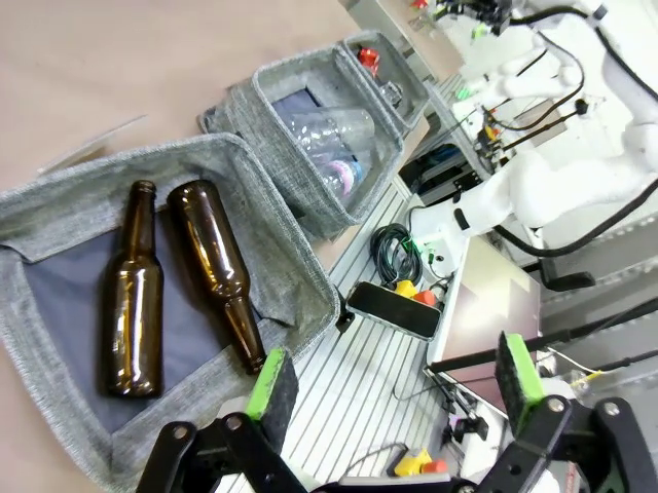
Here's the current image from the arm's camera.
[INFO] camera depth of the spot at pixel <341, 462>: 56.8 cm
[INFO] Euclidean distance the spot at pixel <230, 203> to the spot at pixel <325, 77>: 34.0 cm
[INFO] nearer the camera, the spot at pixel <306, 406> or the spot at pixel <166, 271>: The spot at pixel <166, 271>
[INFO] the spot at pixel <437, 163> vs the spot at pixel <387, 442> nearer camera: The spot at pixel <387, 442>
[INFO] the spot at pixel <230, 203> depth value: 39.9 cm
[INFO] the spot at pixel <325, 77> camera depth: 60.4 cm
